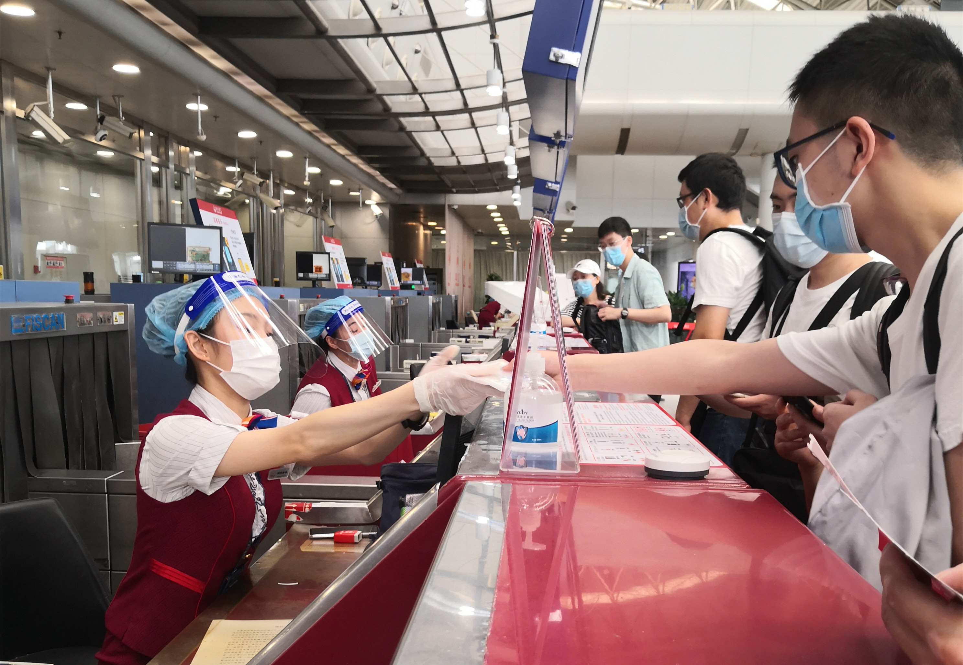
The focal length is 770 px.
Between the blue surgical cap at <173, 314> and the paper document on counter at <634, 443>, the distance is 76.6 cm.
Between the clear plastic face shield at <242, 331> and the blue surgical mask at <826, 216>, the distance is 86.5 cm.
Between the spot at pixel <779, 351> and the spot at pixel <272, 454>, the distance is 71.0 cm.
